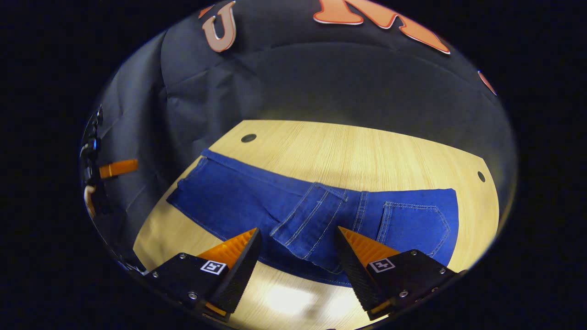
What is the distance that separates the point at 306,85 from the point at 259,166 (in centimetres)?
30.8

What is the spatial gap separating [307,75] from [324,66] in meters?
0.063

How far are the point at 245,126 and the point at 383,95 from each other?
511 mm

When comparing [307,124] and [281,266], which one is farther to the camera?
[307,124]

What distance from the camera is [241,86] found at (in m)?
0.458

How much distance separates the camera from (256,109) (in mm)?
537

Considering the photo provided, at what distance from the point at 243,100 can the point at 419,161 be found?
0.657 meters

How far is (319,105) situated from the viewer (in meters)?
0.428

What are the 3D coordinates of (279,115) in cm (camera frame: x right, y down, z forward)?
(-5.6, -22.9, 52.3)

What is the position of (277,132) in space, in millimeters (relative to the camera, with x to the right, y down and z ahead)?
(-56, -138, 474)

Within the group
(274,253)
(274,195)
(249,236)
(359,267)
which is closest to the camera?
(359,267)

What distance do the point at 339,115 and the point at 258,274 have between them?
1.640 feet

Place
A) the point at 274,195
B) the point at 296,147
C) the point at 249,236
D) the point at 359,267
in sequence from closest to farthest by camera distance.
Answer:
the point at 359,267
the point at 249,236
the point at 274,195
the point at 296,147

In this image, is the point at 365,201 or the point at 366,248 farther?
the point at 365,201

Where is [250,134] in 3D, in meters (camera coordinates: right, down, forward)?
(-0.156, -0.140, 0.496)

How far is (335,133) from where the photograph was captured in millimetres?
427

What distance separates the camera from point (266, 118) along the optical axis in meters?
0.563

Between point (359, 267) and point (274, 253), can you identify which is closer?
point (359, 267)

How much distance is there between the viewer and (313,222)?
18.7cm

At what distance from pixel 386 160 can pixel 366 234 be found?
0.236m

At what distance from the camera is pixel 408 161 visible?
0.298 metres

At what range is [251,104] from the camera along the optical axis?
0.522 m

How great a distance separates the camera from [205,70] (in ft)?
1.294
